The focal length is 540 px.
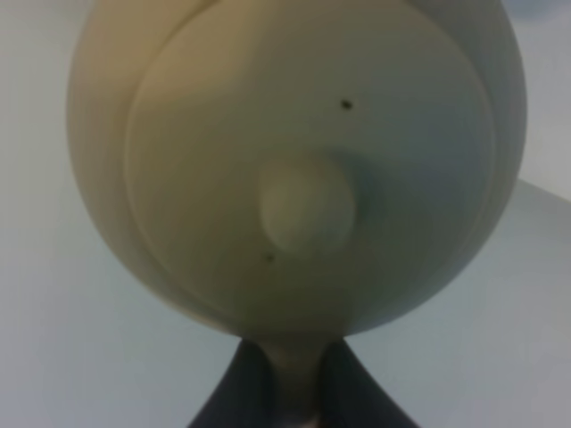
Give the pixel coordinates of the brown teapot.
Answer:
[294,169]

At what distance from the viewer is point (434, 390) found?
0.347 metres

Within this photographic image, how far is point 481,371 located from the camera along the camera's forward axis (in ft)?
1.147

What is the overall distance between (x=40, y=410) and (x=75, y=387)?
0.025 metres

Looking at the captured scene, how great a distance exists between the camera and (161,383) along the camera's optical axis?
1.102 feet

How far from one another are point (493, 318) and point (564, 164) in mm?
106

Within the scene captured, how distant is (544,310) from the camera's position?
348 mm

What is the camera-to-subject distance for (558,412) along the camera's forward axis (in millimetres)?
349

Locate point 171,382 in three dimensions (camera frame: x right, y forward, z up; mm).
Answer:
(-70, 336, -105)

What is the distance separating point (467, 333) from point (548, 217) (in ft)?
0.289

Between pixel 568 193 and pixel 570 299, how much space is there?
0.070 metres

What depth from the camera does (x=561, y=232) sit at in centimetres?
33.9

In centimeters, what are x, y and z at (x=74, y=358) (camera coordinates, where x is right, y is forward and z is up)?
(-12.5, 32.5, -8.7)

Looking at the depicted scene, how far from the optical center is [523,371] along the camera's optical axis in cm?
34.9

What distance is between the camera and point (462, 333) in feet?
1.140
